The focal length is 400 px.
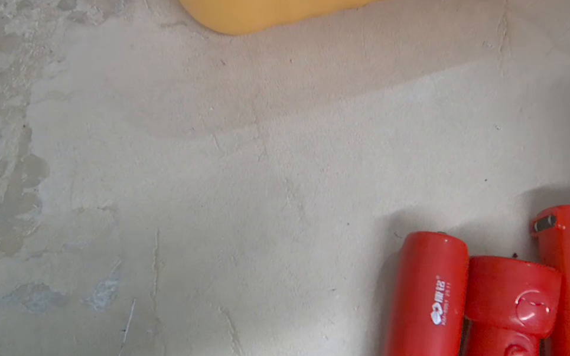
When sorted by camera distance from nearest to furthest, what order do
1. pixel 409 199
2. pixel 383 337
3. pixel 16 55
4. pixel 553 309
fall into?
1. pixel 553 309
2. pixel 383 337
3. pixel 409 199
4. pixel 16 55

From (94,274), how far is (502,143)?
0.843 ft

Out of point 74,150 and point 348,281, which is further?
point 74,150

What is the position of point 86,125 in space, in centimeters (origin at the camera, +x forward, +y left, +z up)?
(25.4, 12.1, 2.9)

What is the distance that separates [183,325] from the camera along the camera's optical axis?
0.221 metres

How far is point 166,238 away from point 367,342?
5.10 inches

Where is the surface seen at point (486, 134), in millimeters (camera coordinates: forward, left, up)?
(248, -127, 25)

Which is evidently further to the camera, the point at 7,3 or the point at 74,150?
the point at 7,3

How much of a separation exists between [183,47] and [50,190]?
11.6 centimetres

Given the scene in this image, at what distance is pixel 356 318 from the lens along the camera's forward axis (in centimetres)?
22.1

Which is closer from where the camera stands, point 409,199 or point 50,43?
point 409,199

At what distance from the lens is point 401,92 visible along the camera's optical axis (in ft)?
0.840

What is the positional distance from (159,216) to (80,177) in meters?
0.053

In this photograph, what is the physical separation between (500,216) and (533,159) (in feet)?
0.138

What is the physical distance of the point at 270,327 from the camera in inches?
8.66

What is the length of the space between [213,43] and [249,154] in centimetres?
7.3

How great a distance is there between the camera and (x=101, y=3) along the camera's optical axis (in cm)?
27.6

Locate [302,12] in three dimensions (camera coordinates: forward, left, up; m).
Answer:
(0.242, -0.011, 0.089)

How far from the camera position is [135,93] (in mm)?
259

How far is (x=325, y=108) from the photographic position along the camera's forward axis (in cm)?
25.4

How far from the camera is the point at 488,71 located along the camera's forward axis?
0.851 ft

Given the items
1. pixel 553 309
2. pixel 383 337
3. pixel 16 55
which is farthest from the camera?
pixel 16 55

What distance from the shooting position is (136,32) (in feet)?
0.885
